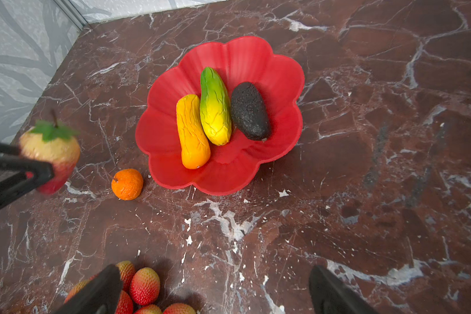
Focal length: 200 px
Suppose a robot labels objects in order along a horizontal pass, and the strawberry at <52, 155> gets an earlier label than the yellow fruit at <191, 131>. Did it start at the right or left? Format: JSON
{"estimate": "left"}

If the yellow fruit at <191, 131> and the strawberry at <52, 155> traded places in a tray, with the strawberry at <52, 155> moving to where the yellow fruit at <191, 131> is, which way in the image would the strawberry at <52, 155> move, right or left? Format: JSON
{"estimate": "right"}

If I poke the tangerine at <126, 184> on its left side, will it slide toward the centre of the photo? Format: JSON
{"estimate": "yes"}

